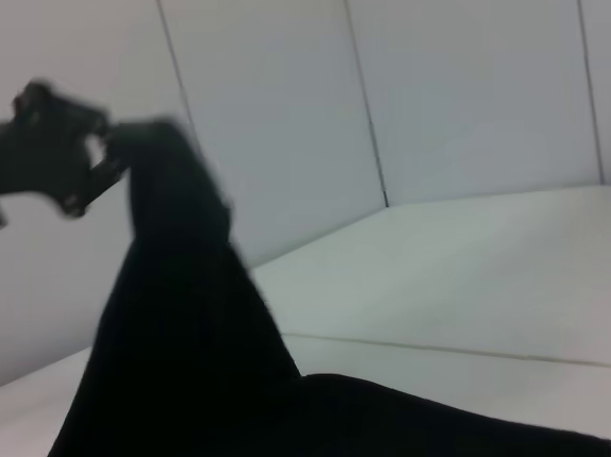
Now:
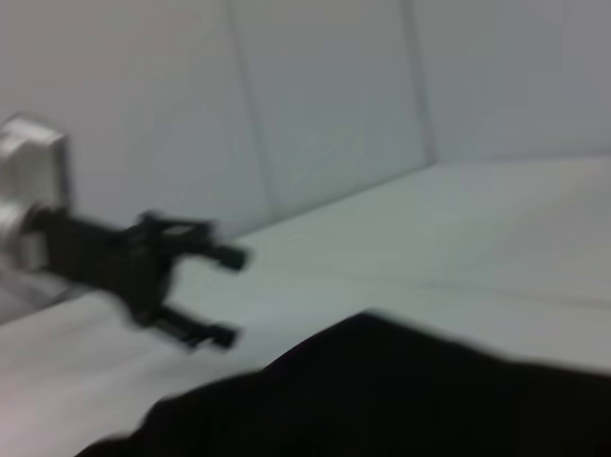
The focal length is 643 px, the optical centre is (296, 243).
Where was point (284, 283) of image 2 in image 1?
hidden
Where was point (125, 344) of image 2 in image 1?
hidden
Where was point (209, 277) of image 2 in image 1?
hidden
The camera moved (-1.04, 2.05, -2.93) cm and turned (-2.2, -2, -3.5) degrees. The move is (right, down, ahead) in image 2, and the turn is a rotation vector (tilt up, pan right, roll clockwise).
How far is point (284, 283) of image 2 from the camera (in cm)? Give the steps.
In image 1: hidden, so can't triangulate
Depth by eye ≈ 70.3 cm
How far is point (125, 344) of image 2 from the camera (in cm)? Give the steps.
In image 1: hidden, so can't triangulate
Depth by eye ≈ 64.2 cm
